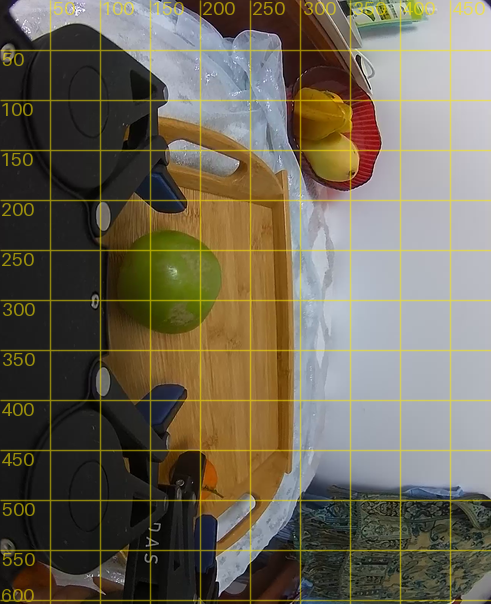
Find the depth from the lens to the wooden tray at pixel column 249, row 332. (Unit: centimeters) From the lens, the wooden tray at pixel column 249, row 332 is about 27.3 centimetres away.
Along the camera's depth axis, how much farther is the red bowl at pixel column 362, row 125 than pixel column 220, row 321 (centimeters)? The depth offset of the red bowl at pixel column 362, row 125 relative to pixel column 220, row 321 is 18.2 centimetres.
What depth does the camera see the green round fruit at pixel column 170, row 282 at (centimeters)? In camera coordinates, the green round fruit at pixel column 170, row 282 has a depth of 12.9 centimetres.
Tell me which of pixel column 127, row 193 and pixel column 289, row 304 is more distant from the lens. Between pixel column 289, row 304 and pixel column 127, row 193, the one that lies farther from the camera is pixel column 289, row 304.
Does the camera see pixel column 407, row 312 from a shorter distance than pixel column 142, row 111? nope
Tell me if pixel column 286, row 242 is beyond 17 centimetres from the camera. yep
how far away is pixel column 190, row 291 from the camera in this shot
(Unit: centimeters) Pixel column 190, row 291 has a depth from the camera of 13.4 centimetres.
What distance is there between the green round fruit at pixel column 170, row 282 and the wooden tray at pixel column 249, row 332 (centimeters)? As the crow flies, the green round fruit at pixel column 170, row 282 to the wooden tray at pixel column 249, row 332 is 15.4 centimetres.
